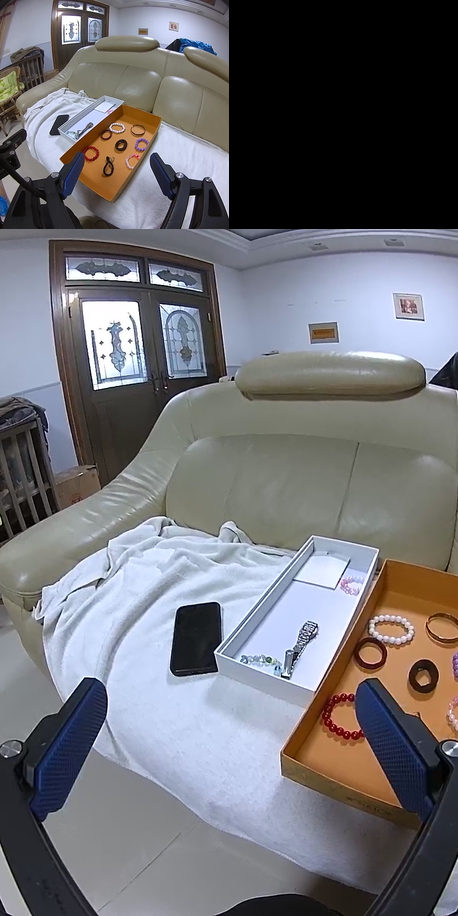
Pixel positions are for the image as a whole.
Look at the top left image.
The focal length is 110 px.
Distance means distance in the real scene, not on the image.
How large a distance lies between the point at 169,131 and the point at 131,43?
24.93 inches

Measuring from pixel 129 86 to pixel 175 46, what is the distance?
2.160 feet

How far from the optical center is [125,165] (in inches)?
12.56

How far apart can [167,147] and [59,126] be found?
48.7 centimetres

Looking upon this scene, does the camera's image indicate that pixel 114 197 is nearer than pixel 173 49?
Yes

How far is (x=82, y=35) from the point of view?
2.539 meters

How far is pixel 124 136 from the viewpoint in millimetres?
419

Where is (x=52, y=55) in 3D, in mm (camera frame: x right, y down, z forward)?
(-1529, -1527, 2101)

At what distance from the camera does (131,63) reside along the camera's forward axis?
69.3 centimetres

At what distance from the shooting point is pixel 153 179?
0.889 ft

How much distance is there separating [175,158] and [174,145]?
65 millimetres

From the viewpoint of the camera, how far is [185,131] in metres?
0.447

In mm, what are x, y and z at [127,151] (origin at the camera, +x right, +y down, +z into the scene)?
(47, 129, 363)

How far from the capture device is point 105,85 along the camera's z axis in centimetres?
67.2

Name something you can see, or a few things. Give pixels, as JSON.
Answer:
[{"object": "pink bead bracelet", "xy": [131, 161]}, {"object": "red bead bracelet", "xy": [91, 153]}, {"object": "white pearl bracelet", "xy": [117, 127]}, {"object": "brown ring bangle", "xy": [105, 134]}, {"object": "black hair tie", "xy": [108, 166]}, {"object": "purple bead bracelet", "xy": [142, 142]}]

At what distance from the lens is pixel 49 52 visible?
198.5cm

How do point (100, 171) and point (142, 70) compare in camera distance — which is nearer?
point (100, 171)

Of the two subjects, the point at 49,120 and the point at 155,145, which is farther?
the point at 49,120
